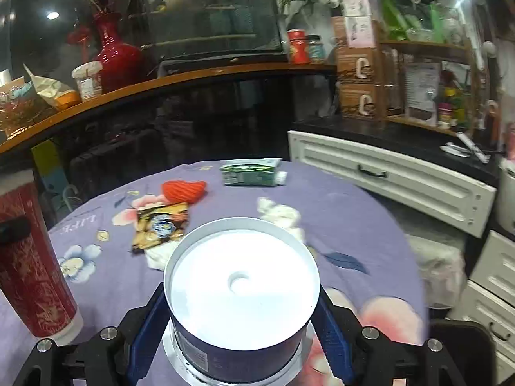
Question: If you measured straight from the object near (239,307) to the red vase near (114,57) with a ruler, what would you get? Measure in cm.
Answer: 99.1

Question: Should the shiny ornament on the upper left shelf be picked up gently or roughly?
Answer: Gently

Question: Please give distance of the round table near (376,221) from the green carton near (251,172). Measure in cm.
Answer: 25.4

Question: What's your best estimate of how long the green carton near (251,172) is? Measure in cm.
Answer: 13.4

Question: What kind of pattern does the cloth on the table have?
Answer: Large flowers

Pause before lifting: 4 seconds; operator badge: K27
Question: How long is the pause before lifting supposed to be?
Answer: 4 seconds

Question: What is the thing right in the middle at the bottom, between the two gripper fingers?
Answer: It is a round container with a white top and a dark bluish side.

